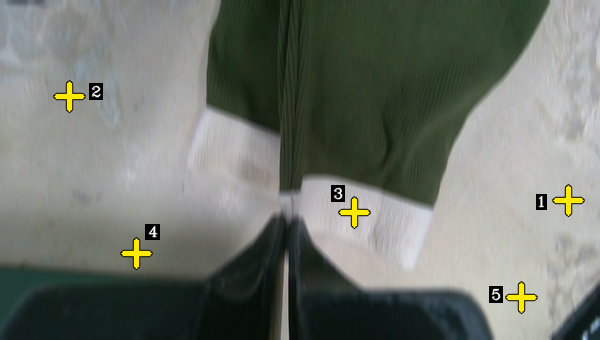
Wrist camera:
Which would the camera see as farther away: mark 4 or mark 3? mark 4
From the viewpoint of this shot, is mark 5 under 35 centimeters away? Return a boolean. true
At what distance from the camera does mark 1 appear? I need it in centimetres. ~21.6 centimeters
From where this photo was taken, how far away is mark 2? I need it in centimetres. ~17.3 centimeters
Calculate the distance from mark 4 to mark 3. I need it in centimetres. ~14.7 centimeters
